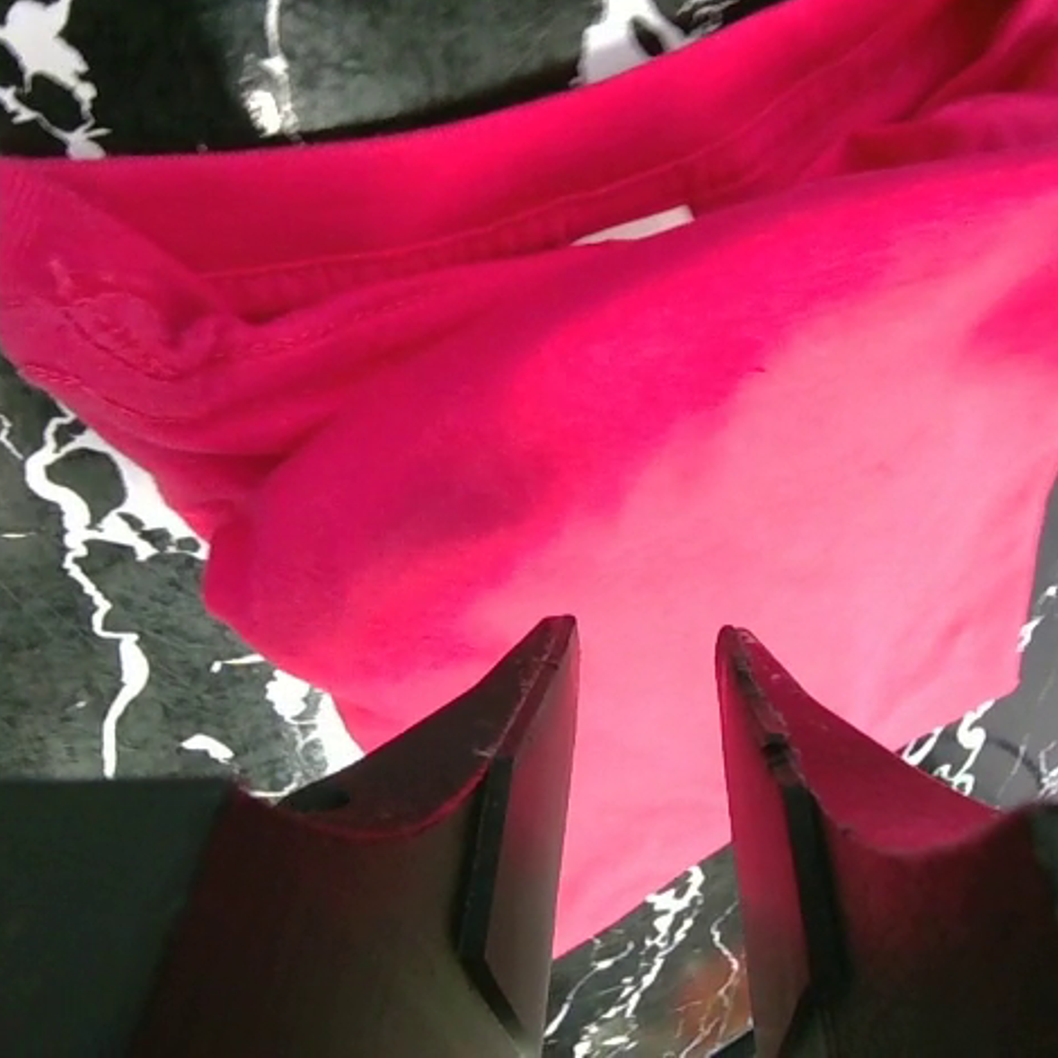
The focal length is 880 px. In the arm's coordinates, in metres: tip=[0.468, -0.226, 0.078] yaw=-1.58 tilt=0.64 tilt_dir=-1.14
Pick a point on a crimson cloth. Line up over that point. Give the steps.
Crimson cloth: pixel (438, 425)
Spot straight below the gripper: (582, 570)
Error right in the image ≈ -0.022 m
Error up in the image ≈ 0.036 m
Image right, in the arm's axes = (cos(yaw), sin(yaw)) = (cos(-1.58), sin(-1.58)) = (-0.009, -1.000)
Image up, in the arm's axes = (-sin(yaw), cos(yaw)) = (1.000, -0.009)
Move = error right * image right + error up * image up = -0.022 * (-0.009, -1.000) + 0.036 * (1.000, -0.009) = (0.036, 0.022) m
Target = tip + move = (0.468, -0.226) + (0.036, 0.022) = (0.504, -0.204) m
Distance to move = sqrt(0.036^2 + 0.022^2) = 0.042 m
Already lined up (within 0.02 m)? 0.042 >= 0.02, so no
